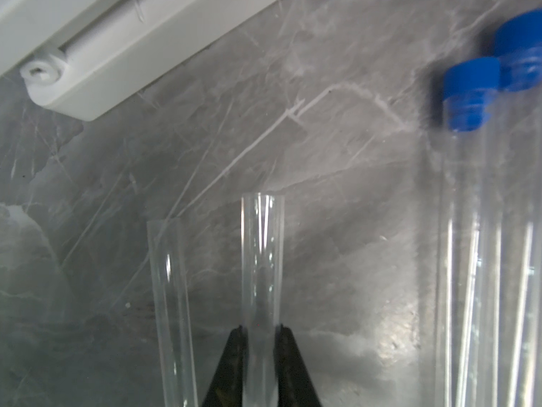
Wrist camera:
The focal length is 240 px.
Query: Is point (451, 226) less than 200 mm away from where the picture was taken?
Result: Yep
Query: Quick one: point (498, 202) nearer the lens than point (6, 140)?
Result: Yep
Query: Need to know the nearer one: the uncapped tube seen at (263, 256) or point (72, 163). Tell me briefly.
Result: Going with the uncapped tube seen at (263, 256).
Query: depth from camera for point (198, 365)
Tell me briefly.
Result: About 117 mm.
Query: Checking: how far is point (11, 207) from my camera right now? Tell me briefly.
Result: Its depth is about 144 mm.
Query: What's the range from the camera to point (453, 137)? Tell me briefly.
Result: Its depth is about 95 mm.
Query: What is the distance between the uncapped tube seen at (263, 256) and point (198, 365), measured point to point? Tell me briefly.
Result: My estimate is 61 mm.
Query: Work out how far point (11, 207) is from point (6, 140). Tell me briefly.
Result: Roughly 40 mm in a straight line.
